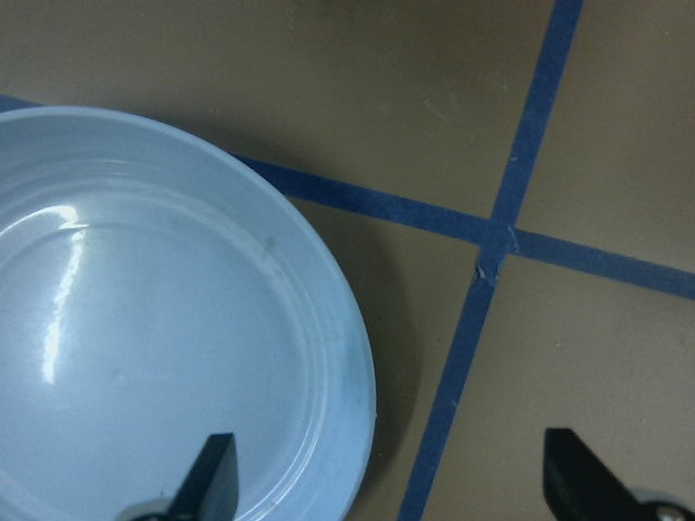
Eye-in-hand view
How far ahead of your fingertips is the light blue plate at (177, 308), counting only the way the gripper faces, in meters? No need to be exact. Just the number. 0.04
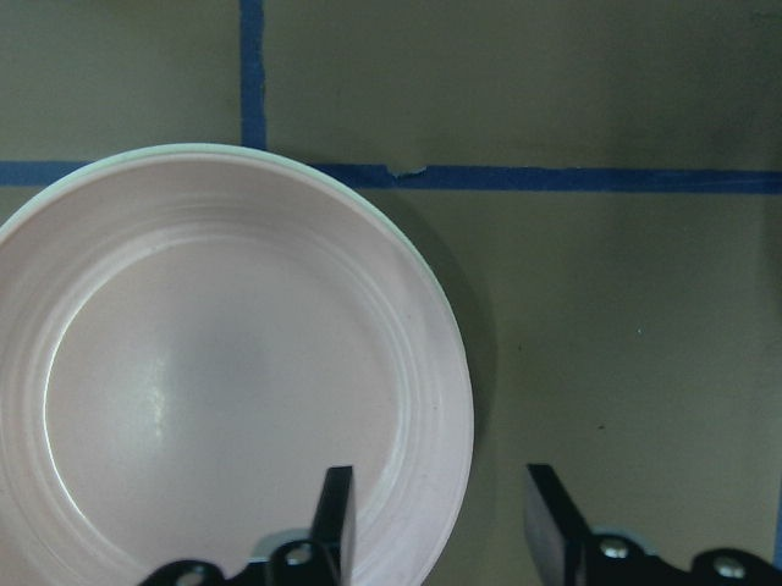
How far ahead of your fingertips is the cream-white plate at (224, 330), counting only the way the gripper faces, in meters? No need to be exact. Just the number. 0.08
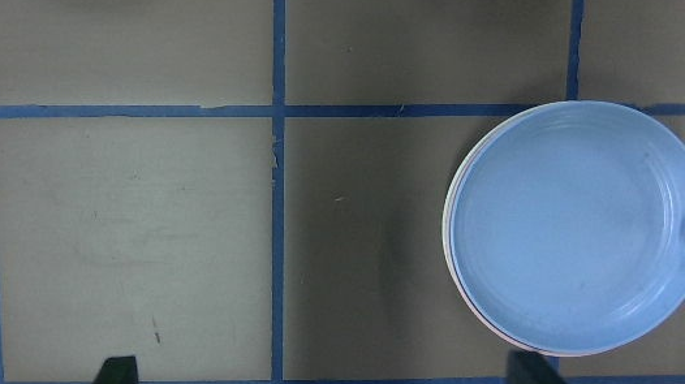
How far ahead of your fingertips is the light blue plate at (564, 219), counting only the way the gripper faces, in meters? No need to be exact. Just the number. 0.34
